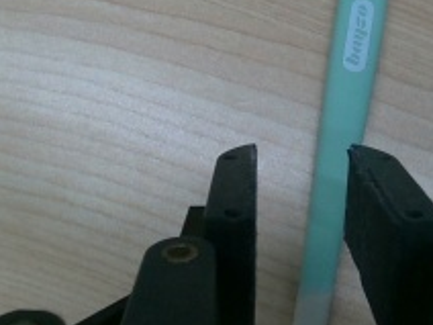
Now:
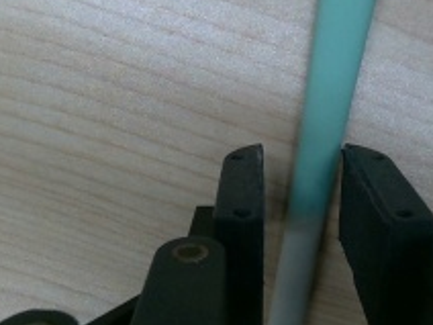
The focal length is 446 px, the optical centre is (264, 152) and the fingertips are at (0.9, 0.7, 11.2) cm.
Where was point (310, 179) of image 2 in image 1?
[319, 256]
